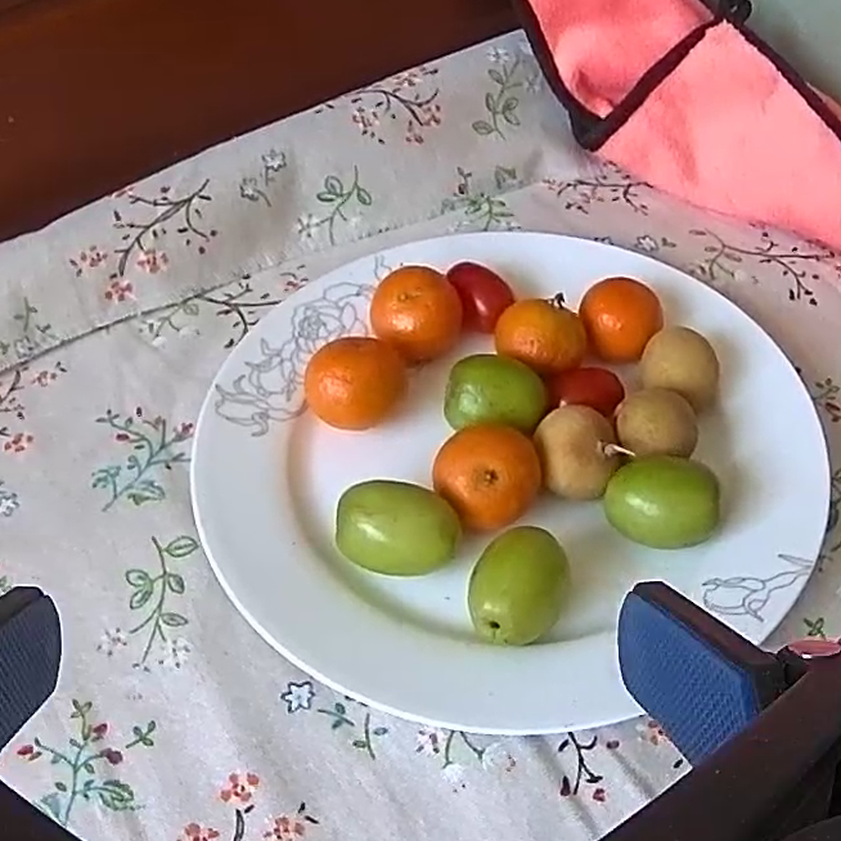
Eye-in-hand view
Scanned at equal distance, which of the white plate at pixel <394, 642> or the green fruit at pixel <387, 525> would fill more pixels of a time-of-flight sensor's image?
1: the white plate 2: the green fruit
1
Should the robot plan a wider path for the green fruit at pixel <387, 525> than for the white plate at pixel <394, 642>?
1: no 2: yes
1
